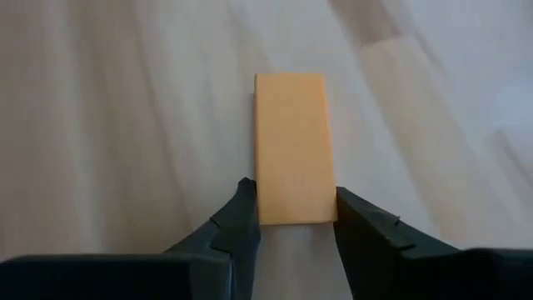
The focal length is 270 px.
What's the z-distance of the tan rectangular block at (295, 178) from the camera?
about 3.8 in

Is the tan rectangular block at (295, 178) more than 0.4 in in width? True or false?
true

